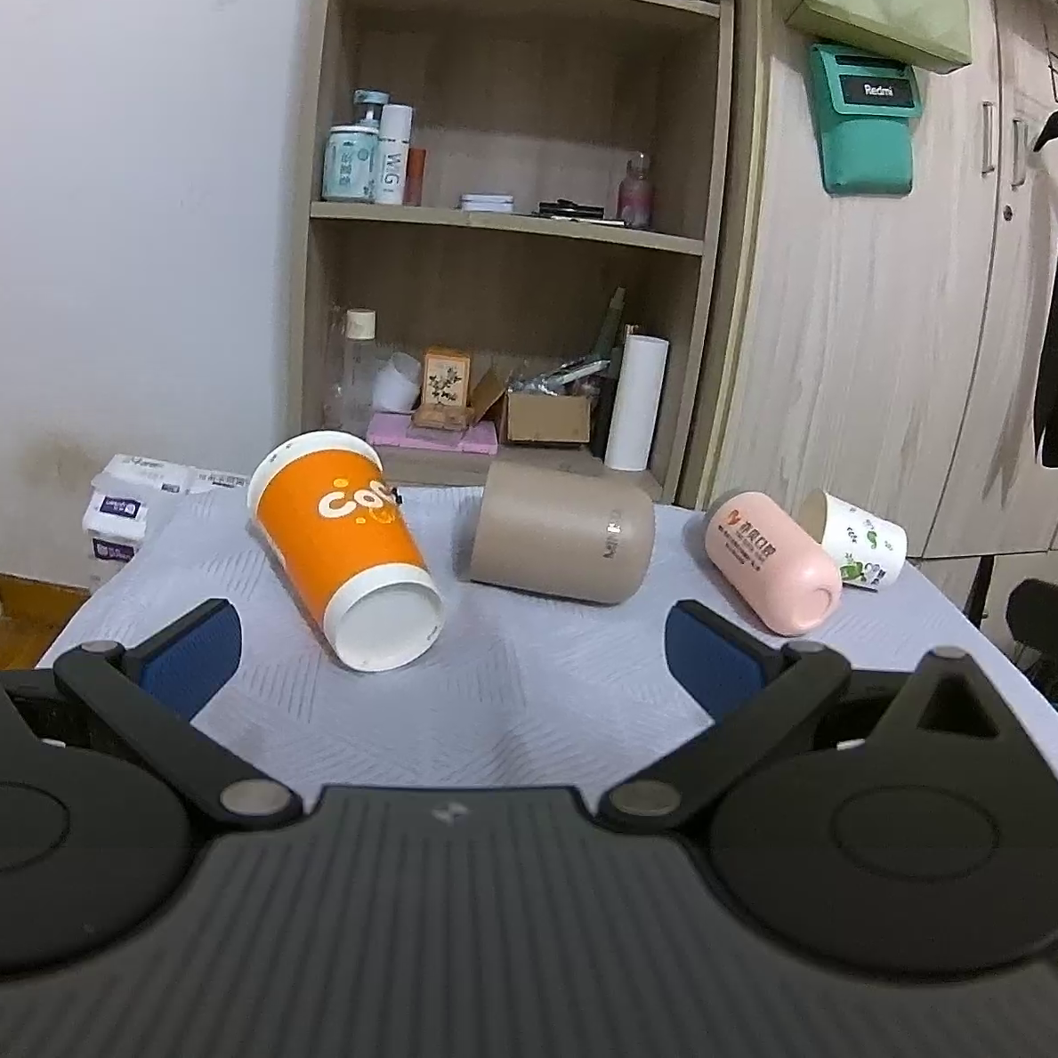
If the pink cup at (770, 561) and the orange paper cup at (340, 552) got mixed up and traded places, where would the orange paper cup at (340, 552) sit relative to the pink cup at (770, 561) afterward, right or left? right
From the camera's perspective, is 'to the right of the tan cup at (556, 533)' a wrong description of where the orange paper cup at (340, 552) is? yes
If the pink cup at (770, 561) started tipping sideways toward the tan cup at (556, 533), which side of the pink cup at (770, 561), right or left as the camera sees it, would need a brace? left
